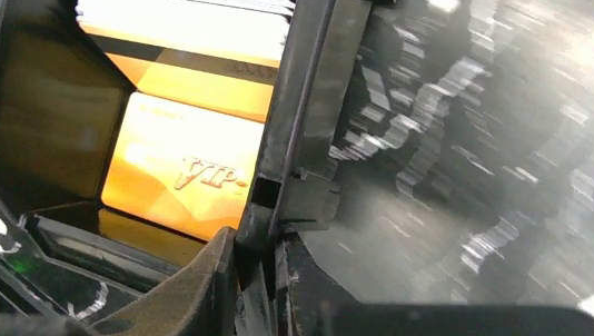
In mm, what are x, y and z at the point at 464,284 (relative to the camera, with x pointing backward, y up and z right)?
(-222, -54, 77)

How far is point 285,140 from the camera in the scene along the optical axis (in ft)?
0.412

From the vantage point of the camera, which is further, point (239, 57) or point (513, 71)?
point (513, 71)

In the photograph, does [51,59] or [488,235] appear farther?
[488,235]

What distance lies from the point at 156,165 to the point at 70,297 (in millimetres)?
185

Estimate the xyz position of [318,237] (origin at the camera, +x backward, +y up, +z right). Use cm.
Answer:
(-24.4, -3.5, 1.1)

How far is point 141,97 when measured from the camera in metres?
0.198

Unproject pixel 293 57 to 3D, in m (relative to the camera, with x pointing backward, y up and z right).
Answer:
(-0.124, 0.028, -0.001)

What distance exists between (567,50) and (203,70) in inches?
5.49

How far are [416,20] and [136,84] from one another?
12.0 cm

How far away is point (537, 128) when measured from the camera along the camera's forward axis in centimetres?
19.8

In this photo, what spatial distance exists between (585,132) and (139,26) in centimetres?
17.4

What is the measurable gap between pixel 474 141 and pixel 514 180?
0.023m

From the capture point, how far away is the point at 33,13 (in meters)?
0.165

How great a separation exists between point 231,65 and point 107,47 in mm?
53

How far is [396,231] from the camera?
22.9 cm

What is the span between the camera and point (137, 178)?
196 millimetres

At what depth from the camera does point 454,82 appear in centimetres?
20.6

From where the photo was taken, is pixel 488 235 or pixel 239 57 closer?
pixel 239 57

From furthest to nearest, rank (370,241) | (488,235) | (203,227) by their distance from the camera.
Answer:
1. (370,241)
2. (488,235)
3. (203,227)

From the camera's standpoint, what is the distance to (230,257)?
118mm

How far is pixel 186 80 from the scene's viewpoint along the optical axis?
0.600 ft

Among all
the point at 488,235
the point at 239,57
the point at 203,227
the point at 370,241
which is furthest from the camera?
the point at 370,241
